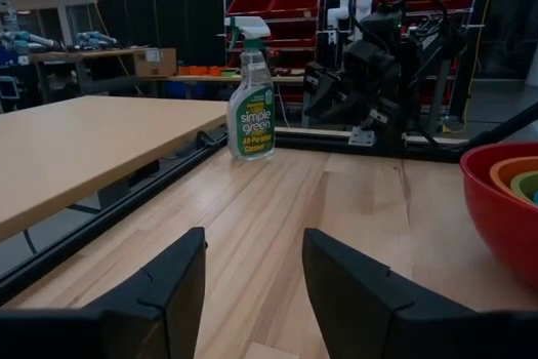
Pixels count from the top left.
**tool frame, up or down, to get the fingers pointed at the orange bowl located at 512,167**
Down.

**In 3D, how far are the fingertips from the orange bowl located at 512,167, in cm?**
Approx. 41.2 centimetres.

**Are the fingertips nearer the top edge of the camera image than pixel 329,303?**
Yes.

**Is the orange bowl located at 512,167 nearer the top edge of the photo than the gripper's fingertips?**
Yes.

